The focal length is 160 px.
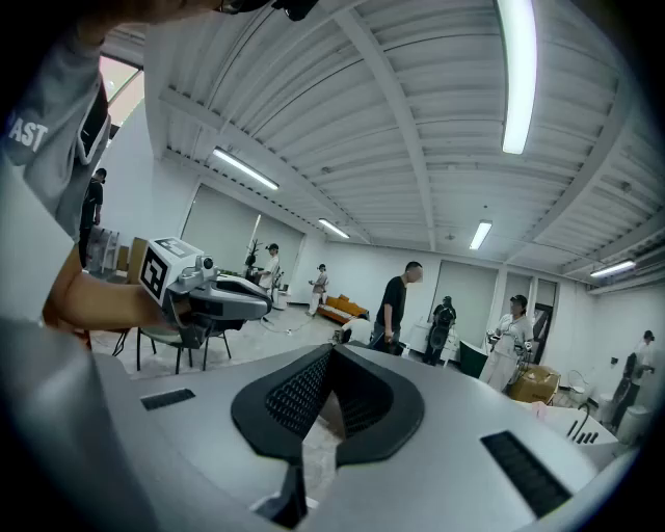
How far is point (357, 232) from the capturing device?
4.282m

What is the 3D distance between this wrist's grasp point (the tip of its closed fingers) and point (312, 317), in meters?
4.708

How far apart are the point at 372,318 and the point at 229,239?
4.583 meters

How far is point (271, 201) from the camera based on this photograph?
4.011 meters

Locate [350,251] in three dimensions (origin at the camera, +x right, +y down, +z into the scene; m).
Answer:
(0.582, -0.554, 5.361)

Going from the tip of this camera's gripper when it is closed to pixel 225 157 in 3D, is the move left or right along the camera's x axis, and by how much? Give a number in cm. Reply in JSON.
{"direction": "left", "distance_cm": 151.7}

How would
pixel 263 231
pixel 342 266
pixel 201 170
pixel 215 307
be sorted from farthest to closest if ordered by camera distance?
pixel 342 266, pixel 263 231, pixel 201 170, pixel 215 307

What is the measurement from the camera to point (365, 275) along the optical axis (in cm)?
491.6

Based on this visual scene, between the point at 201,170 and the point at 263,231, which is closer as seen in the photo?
the point at 201,170

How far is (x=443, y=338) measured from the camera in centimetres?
263.1

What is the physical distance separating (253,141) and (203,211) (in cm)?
244.9

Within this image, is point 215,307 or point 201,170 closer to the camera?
point 215,307

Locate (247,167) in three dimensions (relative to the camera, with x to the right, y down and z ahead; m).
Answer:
(-1.271, -1.486, 1.928)

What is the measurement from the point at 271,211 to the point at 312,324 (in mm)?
3340

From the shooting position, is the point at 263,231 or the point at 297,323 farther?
the point at 263,231

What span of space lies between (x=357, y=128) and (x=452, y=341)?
13.298 feet

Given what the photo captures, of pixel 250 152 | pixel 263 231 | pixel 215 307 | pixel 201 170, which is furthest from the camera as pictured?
pixel 263 231

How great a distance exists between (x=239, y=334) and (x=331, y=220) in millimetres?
3580

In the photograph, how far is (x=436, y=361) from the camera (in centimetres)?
274.2

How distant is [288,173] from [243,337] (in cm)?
281.6

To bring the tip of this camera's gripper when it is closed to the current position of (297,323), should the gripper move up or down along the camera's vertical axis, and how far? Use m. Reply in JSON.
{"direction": "down", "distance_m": 1.328}

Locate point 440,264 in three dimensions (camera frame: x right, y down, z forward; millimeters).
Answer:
(2906, -100, 3831)

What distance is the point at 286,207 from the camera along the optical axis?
4.263m

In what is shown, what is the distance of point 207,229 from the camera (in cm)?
322.3

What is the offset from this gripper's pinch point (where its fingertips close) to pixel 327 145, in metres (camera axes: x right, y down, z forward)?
(-0.069, -1.621, 1.615)

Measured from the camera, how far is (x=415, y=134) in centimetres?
115.4

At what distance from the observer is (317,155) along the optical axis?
193.1 centimetres
